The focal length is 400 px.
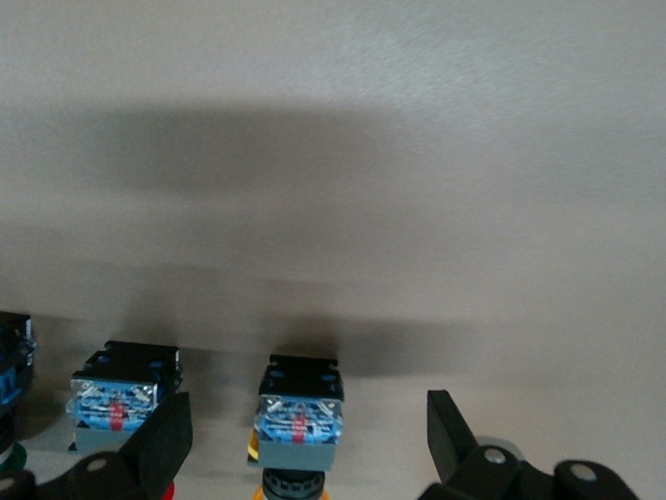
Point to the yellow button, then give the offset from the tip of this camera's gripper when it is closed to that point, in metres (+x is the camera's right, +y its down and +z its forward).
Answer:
(300, 422), offset (-0.004, 0.011, 0.002)

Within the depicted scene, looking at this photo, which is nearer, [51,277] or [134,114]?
[134,114]

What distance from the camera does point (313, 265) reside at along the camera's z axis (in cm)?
17.6

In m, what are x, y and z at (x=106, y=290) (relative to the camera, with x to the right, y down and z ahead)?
(-0.102, 0.017, 0.178)

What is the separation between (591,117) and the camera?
15.8 centimetres

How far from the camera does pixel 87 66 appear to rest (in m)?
0.147

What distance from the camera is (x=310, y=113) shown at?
0.155 m

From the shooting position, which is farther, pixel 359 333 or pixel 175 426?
pixel 359 333

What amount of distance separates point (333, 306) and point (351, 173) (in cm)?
6.0

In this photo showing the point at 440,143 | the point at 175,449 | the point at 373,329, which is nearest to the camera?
the point at 175,449

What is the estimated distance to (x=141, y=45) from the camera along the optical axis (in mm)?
145

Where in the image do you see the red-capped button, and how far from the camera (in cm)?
(118, 400), 16.6 cm

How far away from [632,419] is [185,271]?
0.236 m

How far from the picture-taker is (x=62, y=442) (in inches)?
8.02

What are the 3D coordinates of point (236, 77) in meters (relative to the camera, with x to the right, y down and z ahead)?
(-0.037, -0.065, 0.150)

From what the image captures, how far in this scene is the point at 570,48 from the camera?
0.150m

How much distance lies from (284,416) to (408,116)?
13.0 centimetres

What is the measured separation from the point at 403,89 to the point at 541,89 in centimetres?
5.4

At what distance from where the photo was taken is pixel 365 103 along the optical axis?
155 mm
